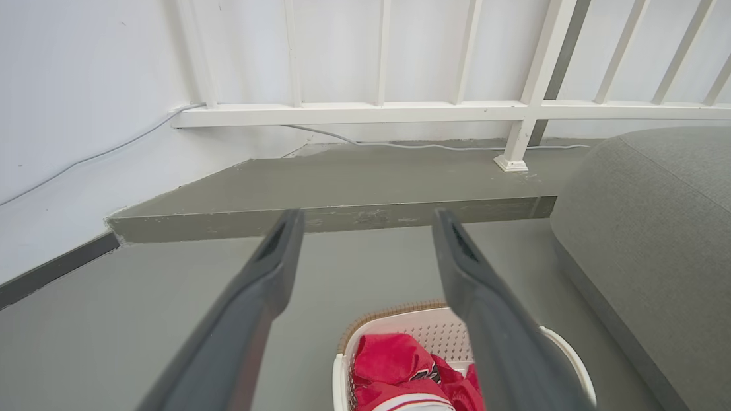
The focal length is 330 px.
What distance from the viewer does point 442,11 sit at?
0.875 m

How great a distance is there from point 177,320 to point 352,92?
2.480 feet

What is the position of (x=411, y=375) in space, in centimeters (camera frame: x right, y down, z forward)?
(6.3, 23.1, 43.8)

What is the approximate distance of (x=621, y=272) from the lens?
49.4 cm

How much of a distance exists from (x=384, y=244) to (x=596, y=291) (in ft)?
1.354

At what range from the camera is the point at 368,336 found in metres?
0.445

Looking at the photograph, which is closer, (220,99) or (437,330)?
(437,330)

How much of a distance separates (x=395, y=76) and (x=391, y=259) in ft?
1.855

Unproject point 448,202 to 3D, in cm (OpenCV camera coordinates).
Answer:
(19.8, -0.8, 77.2)

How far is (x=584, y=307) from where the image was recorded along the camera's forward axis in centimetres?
63.1

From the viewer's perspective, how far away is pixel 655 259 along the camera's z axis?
0.440 metres

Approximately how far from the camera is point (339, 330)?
58.1 centimetres

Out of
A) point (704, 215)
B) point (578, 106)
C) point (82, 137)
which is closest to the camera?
point (704, 215)

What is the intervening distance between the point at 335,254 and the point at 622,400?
559 millimetres

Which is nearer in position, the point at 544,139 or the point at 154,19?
the point at 154,19

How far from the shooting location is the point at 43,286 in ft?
2.024

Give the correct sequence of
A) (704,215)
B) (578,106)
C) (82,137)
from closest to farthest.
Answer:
(704,215), (82,137), (578,106)

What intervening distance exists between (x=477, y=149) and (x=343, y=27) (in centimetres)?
53.2

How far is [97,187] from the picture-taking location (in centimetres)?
63.3

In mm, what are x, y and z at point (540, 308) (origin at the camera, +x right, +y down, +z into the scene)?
(340, 200, 629)

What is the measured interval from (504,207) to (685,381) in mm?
477

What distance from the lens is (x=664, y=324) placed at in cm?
42.7

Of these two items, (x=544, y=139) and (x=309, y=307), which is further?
(x=544, y=139)
